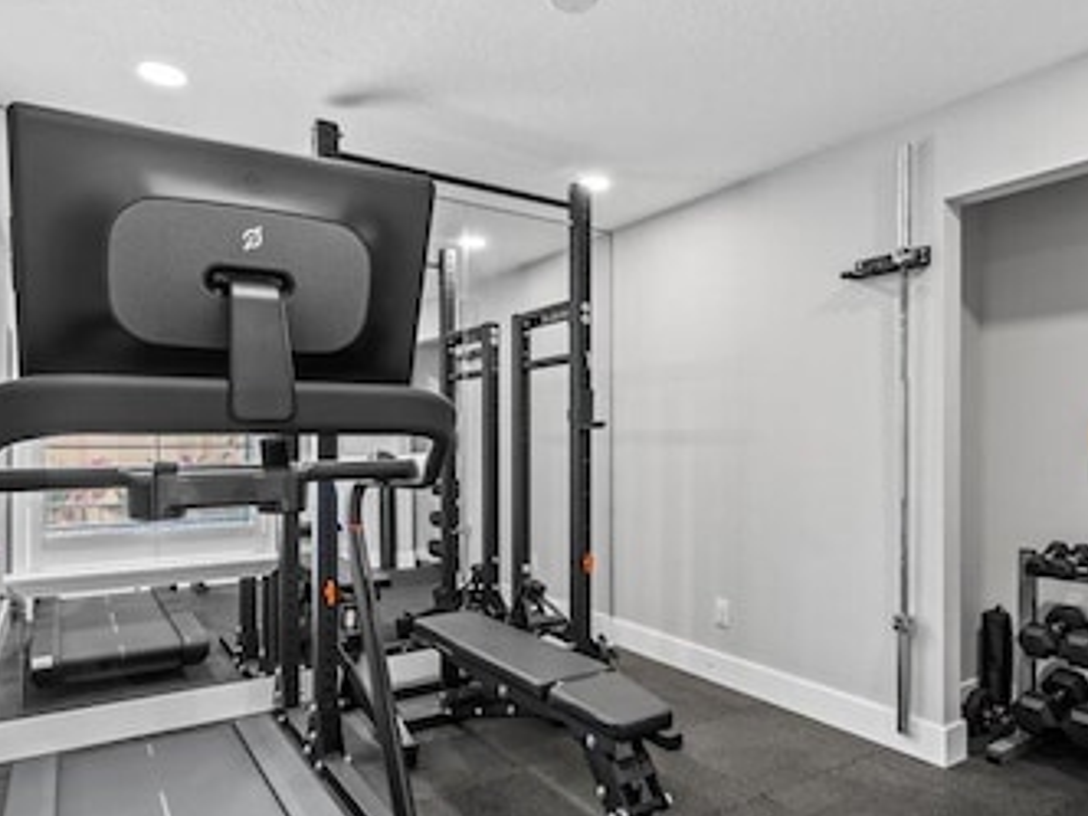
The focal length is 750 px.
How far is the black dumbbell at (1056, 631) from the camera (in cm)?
299.0
